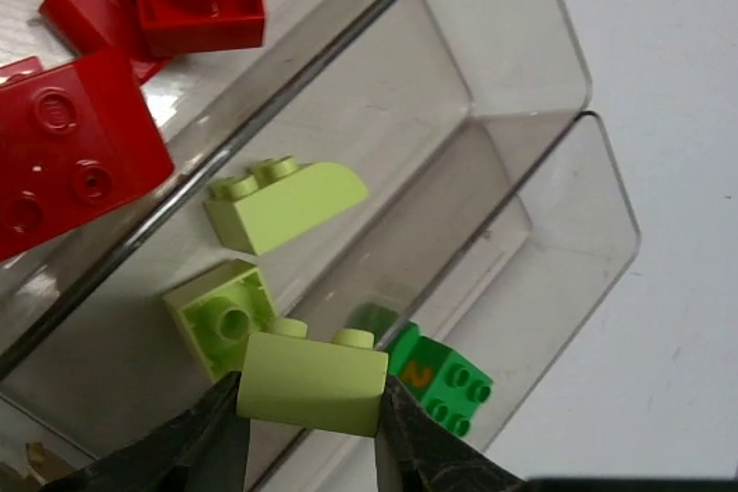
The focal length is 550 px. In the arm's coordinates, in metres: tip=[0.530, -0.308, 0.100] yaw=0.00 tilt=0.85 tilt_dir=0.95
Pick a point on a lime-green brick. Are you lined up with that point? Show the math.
Lime-green brick: at (222, 305)
Where the gripper would land if it went straight down: (312, 386)
Error right in the picture ≈ -0.003 m
Error up in the picture ≈ 0.013 m
Picture right, in the arm's axes = (cos(yaw), sin(yaw)) = (cos(0.00), sin(0.00)) = (1.000, 0.000)
Picture up, in the arm's axes = (-sin(yaw), cos(yaw)) = (0.000, 1.000)
Move = error right · picture right + error up · picture up = -0.003 · (1.000, 0.000) + 0.013 · (0.000, 1.000) = (-0.003, 0.013) m
Goal = tip + move = (0.530, -0.308) + (-0.003, 0.013) = (0.527, -0.295) m
Length of the move = √((-0.003)² + 0.013²) = 0.013 m
Lined up (within 0.02 m)? 0.013 < 0.02, so yes
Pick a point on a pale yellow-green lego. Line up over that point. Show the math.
Pale yellow-green lego: at (301, 381)
Where the gripper would land if it went straight down: (312, 386)
Error right in the picture ≈ -0.011 m
Error up in the picture ≈ 0.007 m
Picture right, in the arm's axes = (cos(yaw), sin(yaw)) = (cos(0.00), sin(0.00)) = (1.000, 0.000)
Picture up, in the arm's axes = (-sin(yaw), cos(yaw)) = (0.000, 1.000)
Move = error right · picture right + error up · picture up = -0.011 · (1.000, 0.000) + 0.007 · (0.000, 1.000) = (-0.011, 0.007) m
Goal = tip + move = (0.530, -0.308) + (-0.011, 0.007) = (0.519, -0.301) m
Length of the move = √((-0.011)² + 0.007²) = 0.013 m
Lined up before the move (within 0.02 m)? 0.013 < 0.02, so yes
